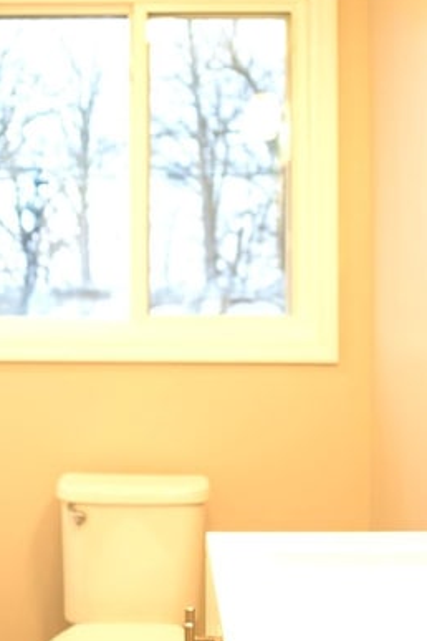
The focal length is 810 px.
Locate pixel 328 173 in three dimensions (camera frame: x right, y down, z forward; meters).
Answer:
(0.32, -0.41, 2.29)

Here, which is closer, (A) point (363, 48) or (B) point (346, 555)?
(B) point (346, 555)

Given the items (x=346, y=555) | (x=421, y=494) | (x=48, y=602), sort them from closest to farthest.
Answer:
(x=346, y=555)
(x=421, y=494)
(x=48, y=602)

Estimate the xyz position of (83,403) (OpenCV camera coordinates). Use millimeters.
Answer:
(-369, 233, 2253)

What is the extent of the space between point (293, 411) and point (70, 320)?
694 mm

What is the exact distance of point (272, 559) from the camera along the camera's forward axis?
1113 millimetres

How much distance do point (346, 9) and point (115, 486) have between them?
1473 mm

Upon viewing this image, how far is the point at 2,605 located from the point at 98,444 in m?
0.53

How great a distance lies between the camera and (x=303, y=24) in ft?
7.71

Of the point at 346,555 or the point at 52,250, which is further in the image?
the point at 52,250

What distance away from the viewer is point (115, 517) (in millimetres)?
2062

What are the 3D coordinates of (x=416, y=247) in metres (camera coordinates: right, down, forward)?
(0.46, -0.17, 1.87)

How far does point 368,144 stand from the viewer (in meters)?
2.30

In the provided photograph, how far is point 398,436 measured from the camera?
2.04m

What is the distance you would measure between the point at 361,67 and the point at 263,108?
30cm

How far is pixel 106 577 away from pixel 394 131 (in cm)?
134

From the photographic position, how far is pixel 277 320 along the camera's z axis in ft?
7.75

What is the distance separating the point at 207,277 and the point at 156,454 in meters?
0.54

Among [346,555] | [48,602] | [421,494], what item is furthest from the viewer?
[48,602]

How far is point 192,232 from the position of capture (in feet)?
7.86

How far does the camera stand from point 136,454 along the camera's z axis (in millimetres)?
2250

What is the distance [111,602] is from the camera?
6.71ft
